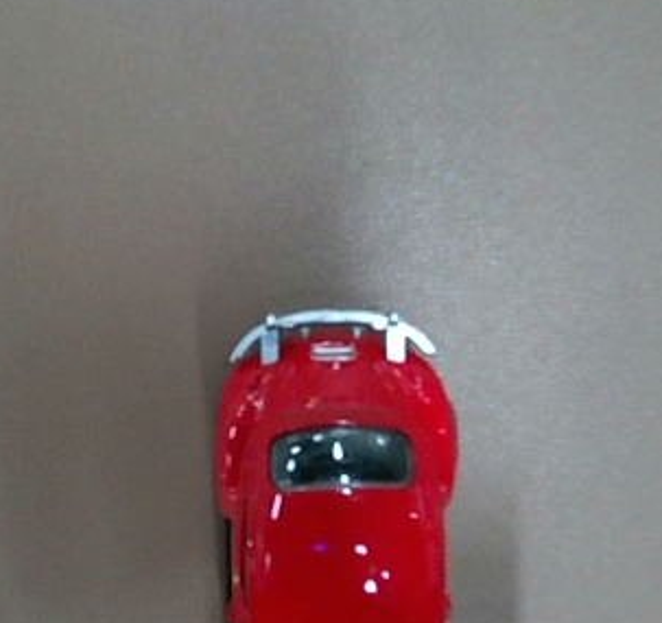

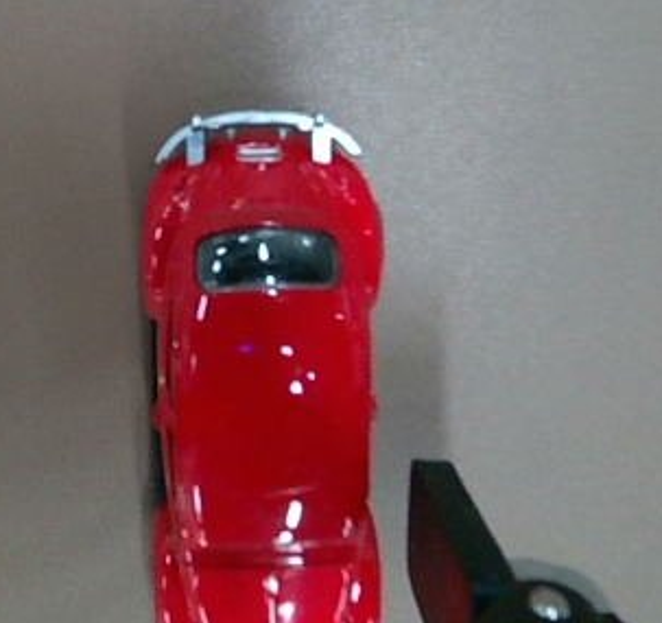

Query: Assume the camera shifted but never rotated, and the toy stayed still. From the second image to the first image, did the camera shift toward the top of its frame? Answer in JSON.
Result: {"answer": "yes"}
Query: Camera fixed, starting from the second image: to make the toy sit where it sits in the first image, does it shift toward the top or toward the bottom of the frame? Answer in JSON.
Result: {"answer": "toward the bottom"}
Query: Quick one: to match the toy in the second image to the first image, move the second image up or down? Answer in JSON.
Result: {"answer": "down"}
